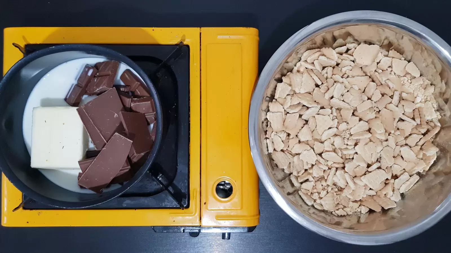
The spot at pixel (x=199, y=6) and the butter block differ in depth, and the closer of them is the butter block.
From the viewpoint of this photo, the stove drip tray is 0.524m away.
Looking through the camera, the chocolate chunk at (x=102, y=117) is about 0.485m away.
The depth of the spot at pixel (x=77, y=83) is 0.508m.
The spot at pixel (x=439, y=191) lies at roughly 0.516m from the camera.
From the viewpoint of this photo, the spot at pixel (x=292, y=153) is 0.525m away.
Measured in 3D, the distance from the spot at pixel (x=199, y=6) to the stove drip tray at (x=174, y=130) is 0.226m.
